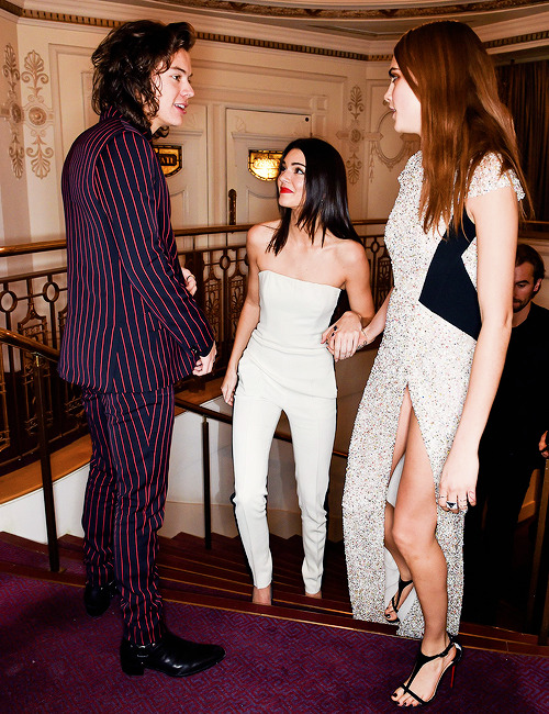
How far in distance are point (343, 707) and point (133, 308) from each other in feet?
3.88

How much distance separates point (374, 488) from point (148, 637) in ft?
2.49

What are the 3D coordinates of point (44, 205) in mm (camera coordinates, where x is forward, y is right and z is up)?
(5777, -1991, 1307)

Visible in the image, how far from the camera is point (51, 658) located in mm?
1925

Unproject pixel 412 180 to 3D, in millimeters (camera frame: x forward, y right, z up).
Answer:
(1752, 362, 463)

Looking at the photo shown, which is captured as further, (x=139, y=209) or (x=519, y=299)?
(x=519, y=299)

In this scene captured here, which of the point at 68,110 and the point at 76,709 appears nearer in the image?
the point at 76,709

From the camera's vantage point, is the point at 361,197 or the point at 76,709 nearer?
the point at 76,709

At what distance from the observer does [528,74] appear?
7.99m

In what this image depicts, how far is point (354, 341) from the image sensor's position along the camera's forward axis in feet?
7.21

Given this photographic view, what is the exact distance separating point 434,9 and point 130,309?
5868mm

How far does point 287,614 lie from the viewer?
7.01 ft

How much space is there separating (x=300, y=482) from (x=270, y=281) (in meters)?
0.74

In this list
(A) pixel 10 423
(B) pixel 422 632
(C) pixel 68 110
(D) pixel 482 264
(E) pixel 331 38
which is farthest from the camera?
(E) pixel 331 38

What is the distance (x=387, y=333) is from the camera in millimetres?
1844

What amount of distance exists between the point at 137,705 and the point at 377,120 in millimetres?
7393

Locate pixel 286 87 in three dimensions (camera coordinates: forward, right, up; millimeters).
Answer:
(7289, 126, 2944)

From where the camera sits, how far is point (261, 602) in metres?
2.35

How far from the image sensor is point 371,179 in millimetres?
8117

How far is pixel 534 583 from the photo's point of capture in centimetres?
238

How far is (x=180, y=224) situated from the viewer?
22.4 feet

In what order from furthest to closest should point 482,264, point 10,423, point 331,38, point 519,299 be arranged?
point 331,38
point 10,423
point 519,299
point 482,264

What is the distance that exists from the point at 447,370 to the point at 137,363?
80cm
